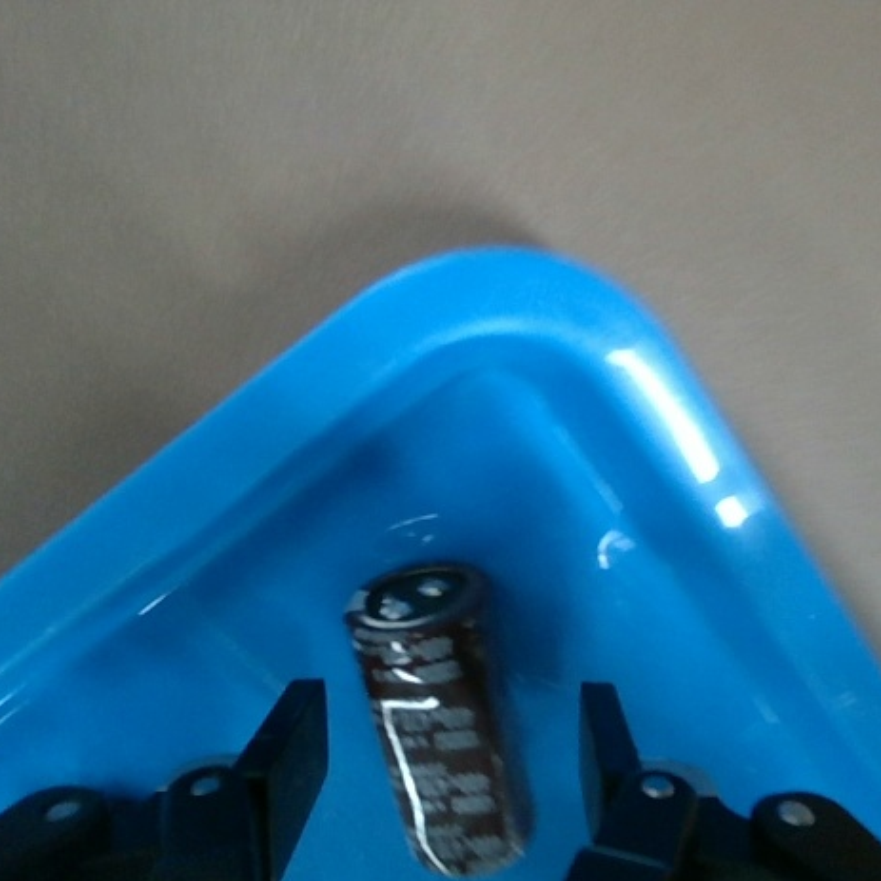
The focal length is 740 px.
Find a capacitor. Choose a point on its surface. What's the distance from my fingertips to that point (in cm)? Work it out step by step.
Where the fingertips would meet: at (450, 743), depth ≈ 16.4 cm
Capacitor: at (438, 716), depth ≈ 13.3 cm
Ahead = object depth - fingertip depth = 13.3 - 16.4 = -3.1 cm
Right of the fingertips ≈ 0.0 cm
Down from the fingertips ≈ -1.7 cm
Straight-line distance = √(ahead² + right² + down²) = √((-3.1)² + 0.0² + (-1.7)²) = 3.5 cm
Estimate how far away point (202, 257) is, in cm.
14.0
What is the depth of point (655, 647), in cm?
16.8
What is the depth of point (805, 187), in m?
0.146
